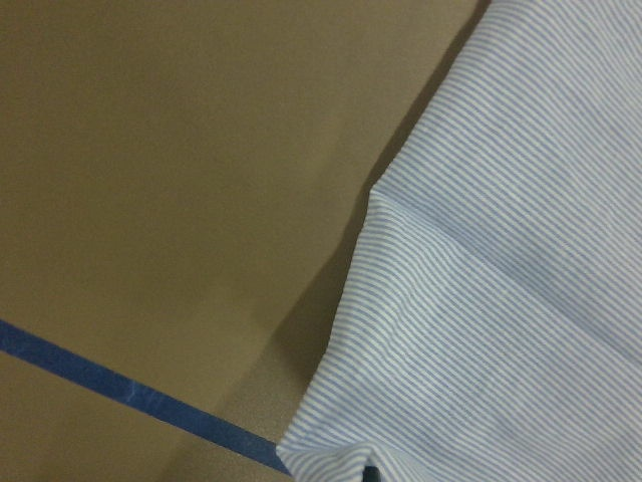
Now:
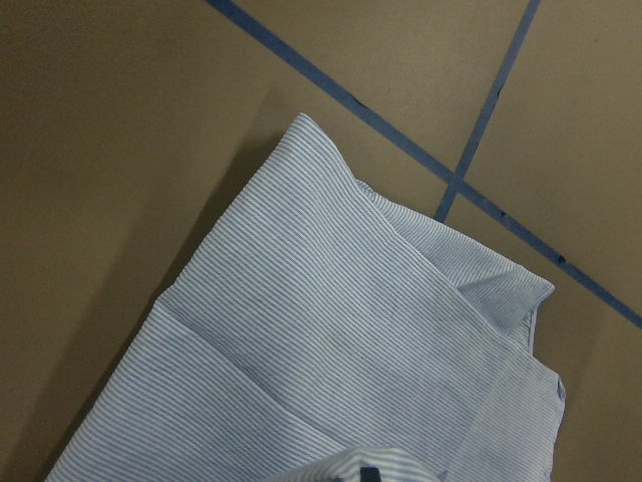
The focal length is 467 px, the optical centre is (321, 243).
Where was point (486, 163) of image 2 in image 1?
out of view
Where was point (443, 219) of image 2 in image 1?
out of view
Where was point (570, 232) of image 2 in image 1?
out of view
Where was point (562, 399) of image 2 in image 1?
out of view
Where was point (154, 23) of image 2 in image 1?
out of view
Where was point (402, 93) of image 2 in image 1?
out of view
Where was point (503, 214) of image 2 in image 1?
out of view
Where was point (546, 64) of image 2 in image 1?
out of view
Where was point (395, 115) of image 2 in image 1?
out of view
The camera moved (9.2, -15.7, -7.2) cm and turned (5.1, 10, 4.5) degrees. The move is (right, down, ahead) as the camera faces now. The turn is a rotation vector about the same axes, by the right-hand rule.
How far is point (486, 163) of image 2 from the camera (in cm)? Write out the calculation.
Match in image 1: out of view, so can't triangulate
Estimated depth ≈ 35.5 cm
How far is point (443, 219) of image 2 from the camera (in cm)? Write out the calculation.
Match in image 1: out of view, so can't triangulate
Estimated depth ≈ 34.1 cm
